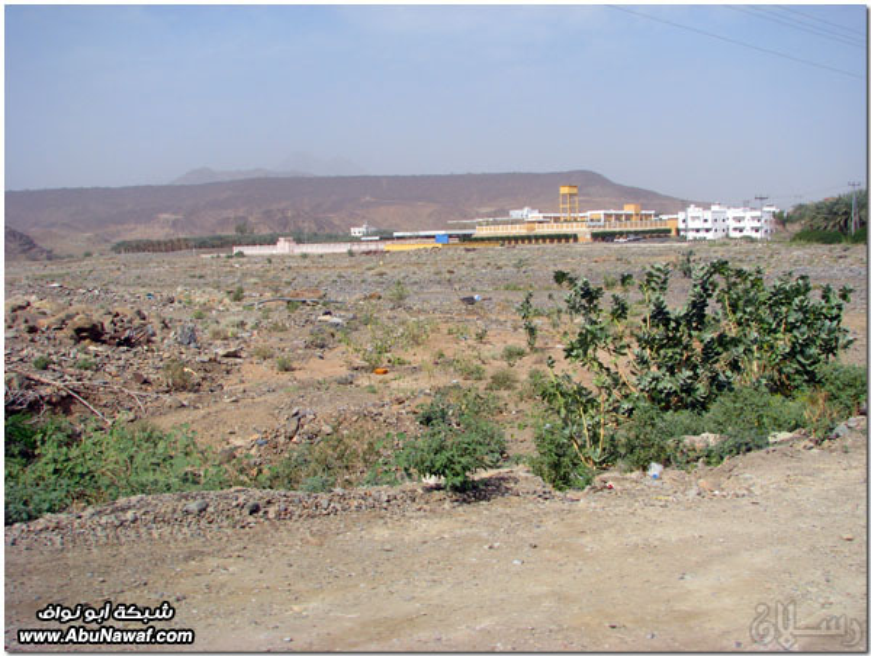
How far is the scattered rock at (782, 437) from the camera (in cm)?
830.5
